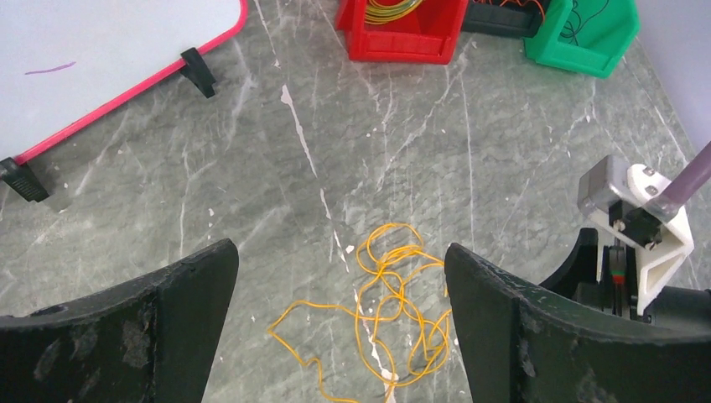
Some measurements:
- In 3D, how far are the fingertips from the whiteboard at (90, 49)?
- 249 mm
